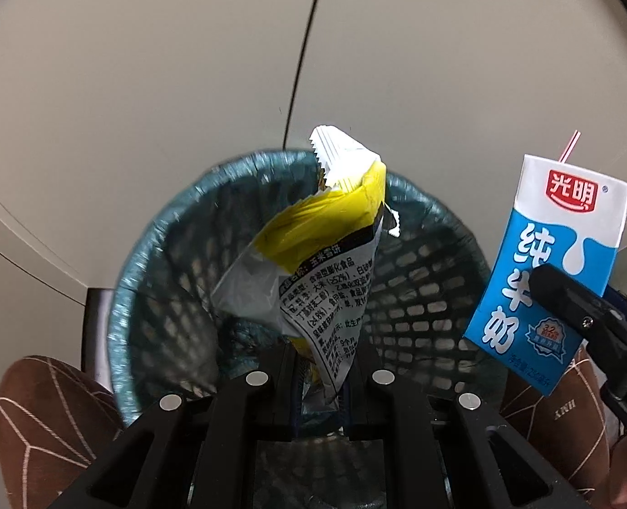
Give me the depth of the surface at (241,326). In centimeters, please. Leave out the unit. 35.1
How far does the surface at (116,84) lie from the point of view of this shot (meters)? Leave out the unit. 0.125
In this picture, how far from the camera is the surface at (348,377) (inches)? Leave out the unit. 3.1
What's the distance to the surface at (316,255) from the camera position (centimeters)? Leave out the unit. 6.1
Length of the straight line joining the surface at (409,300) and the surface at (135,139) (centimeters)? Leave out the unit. 29.9
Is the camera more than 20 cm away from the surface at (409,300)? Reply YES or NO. YES
